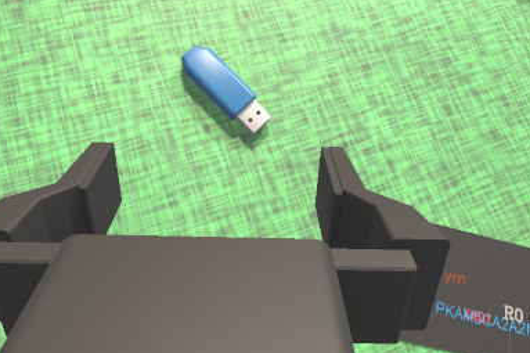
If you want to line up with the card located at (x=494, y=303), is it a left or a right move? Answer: right
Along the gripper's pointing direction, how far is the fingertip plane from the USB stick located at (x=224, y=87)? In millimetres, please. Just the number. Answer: 70
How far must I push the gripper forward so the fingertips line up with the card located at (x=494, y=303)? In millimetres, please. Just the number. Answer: 26
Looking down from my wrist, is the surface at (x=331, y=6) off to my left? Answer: No.
